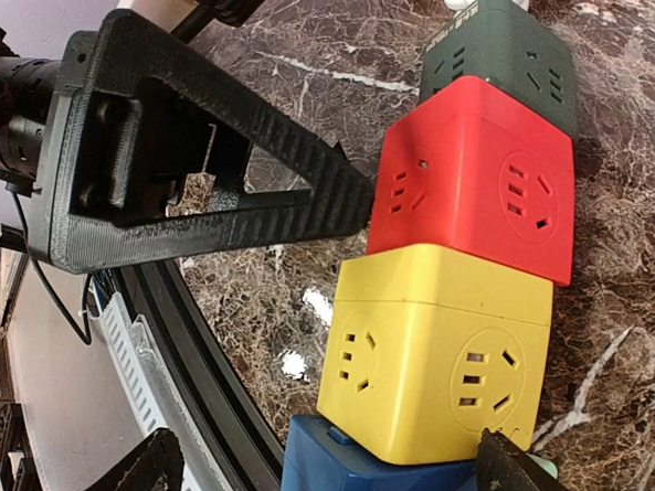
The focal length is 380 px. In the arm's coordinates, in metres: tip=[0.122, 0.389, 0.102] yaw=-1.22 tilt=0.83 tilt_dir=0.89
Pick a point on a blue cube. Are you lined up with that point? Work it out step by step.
Blue cube: pixel (336, 488)
Spot straight below the gripper: (338, 457)
Gap right in the image ≈ 0.001 m
Gap up in the image ≈ -0.008 m
Image right, in the arm's axes = (cos(yaw), sin(yaw)) = (cos(-1.22), sin(-1.22)) = (0.344, -0.939)
Image up, in the arm's axes = (-sin(yaw), cos(yaw)) = (0.939, 0.344)
Move = gap right × image right + gap up × image up = 0.001 × (0.344, -0.939) + (-0.008) × (0.939, 0.344) = (-0.007, -0.004) m
New position = tip + move = (0.122, 0.389) + (-0.007, -0.004) = (0.115, 0.385) m
Distance to move = √((-0.007)² + (-0.004)²) = 0.008 m
Lined up (within 0.02 m)? 0.008 < 0.02, so yes
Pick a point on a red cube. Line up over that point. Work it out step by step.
Red cube: pixel (477, 171)
Spot straight below the gripper: (338, 457)
Gap right in the image ≈ 0.041 m
Gap up in the image ≈ 0.080 m
Image right, in the arm's axes = (cos(yaw), sin(yaw)) = (cos(-1.22), sin(-1.22)) = (0.344, -0.939)
Image up, in the arm's axes = (-sin(yaw), cos(yaw)) = (0.939, 0.344)
Move = gap right × image right + gap up × image up = 0.041 × (0.344, -0.939) + 0.080 × (0.939, 0.344) = (0.089, -0.011) m
New position = tip + move = (0.122, 0.389) + (0.089, -0.011) = (0.211, 0.378) m
Distance to move = √(0.089² + (-0.011)²) = 0.090 m
Lined up to begin with (within 0.02 m)? 0.090 ≥ 0.02, so no
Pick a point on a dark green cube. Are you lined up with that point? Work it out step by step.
Dark green cube: pixel (493, 41)
Spot straight below the gripper: (338, 457)
Gap right in the image ≈ 0.056 m
Gap up in the image ≈ 0.137 m
Image right, in the arm's axes = (cos(yaw), sin(yaw)) = (cos(-1.22), sin(-1.22)) = (0.344, -0.939)
Image up, in the arm's axes = (-sin(yaw), cos(yaw)) = (0.939, 0.344)
Move = gap right × image right + gap up × image up = 0.056 × (0.344, -0.939) + 0.137 × (0.939, 0.344) = (0.148, -0.005) m
New position = tip + move = (0.122, 0.389) + (0.148, -0.005) = (0.270, 0.384) m
Distance to move = √(0.148² + (-0.005)²) = 0.148 m
Lined up (within 0.02 m)? 0.148 ≥ 0.02, so no
